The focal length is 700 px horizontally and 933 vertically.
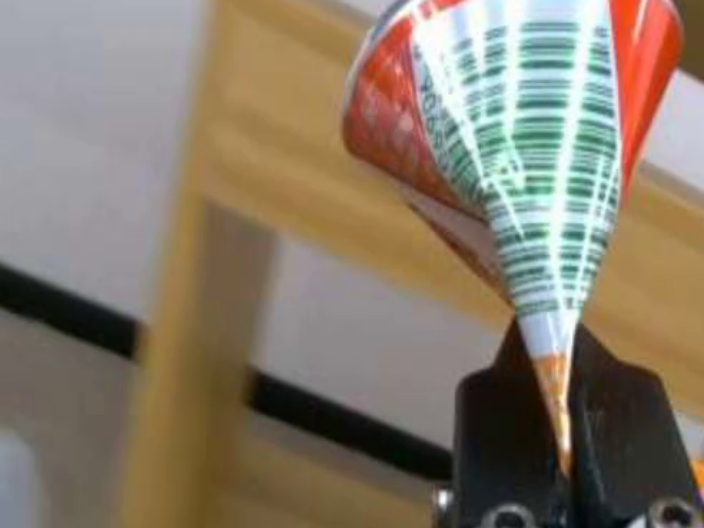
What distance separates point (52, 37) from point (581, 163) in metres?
0.933

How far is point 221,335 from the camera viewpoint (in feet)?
1.497

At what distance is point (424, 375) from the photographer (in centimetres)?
99.3

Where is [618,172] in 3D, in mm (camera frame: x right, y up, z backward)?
(46, 12, -116)

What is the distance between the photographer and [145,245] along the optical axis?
3.238 feet

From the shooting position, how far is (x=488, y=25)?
0.391 feet

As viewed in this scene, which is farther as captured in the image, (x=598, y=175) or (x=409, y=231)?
(x=409, y=231)

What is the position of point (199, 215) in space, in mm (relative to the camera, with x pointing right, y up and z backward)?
(-72, 17, -359)

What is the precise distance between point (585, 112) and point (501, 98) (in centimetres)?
1.4

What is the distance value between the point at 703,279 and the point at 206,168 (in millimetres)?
260

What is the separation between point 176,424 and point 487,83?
307 mm

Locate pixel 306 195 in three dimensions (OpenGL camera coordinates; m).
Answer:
(-0.021, 0.025, -0.360)

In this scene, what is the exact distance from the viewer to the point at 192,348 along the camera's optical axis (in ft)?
1.283

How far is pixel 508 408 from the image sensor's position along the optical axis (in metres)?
0.114

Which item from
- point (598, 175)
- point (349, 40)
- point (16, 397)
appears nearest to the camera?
point (598, 175)

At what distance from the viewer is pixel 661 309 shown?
0.357 meters

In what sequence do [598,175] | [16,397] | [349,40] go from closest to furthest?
1. [598,175]
2. [349,40]
3. [16,397]

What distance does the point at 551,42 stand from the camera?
117 millimetres

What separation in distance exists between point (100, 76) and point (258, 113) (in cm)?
65.5

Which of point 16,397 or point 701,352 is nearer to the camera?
point 701,352

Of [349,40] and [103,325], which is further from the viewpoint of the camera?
[103,325]

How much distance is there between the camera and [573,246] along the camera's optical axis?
113 millimetres

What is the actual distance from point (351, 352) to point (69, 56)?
0.441 meters
